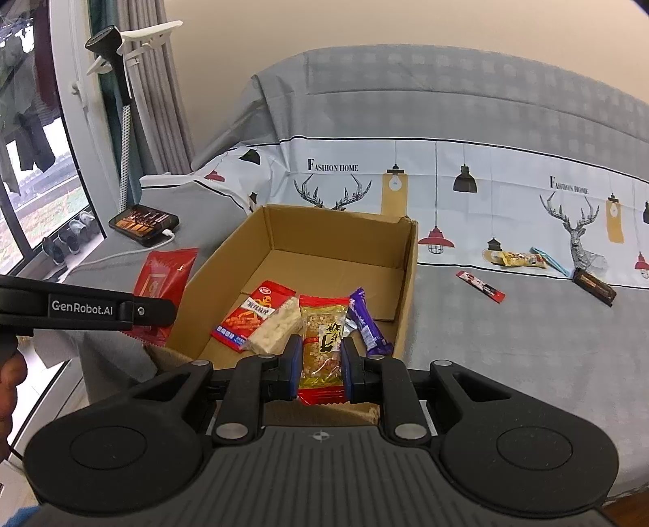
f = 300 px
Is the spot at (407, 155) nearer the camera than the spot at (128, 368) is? No
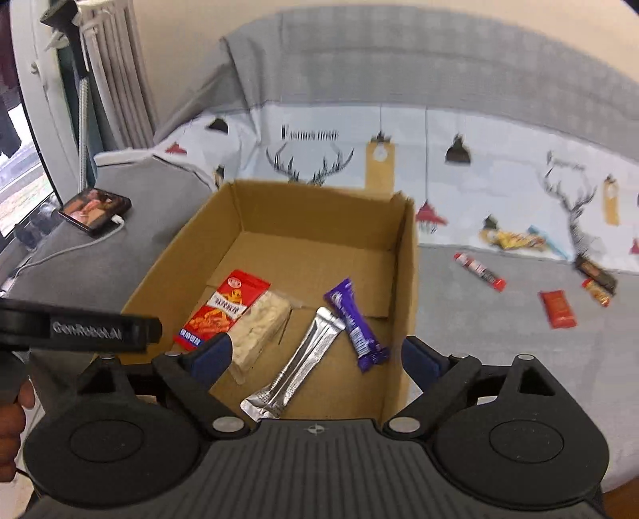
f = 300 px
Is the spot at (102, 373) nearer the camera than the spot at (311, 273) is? Yes
